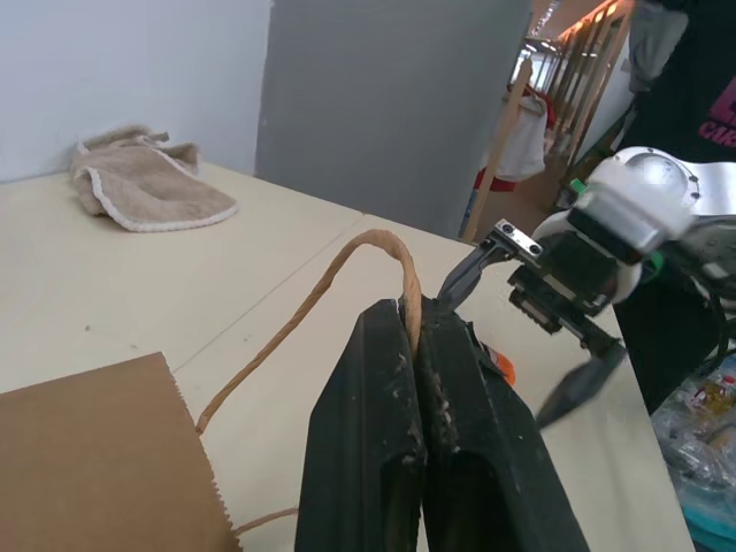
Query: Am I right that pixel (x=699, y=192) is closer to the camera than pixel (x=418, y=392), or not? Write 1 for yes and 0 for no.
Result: 0
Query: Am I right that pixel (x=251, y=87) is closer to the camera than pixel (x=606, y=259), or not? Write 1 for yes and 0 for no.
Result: 0
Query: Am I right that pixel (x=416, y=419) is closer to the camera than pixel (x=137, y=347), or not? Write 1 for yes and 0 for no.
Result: 1
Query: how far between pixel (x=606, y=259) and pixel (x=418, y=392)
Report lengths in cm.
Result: 19.8
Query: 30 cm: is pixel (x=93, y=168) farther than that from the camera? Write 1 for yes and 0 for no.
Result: 1
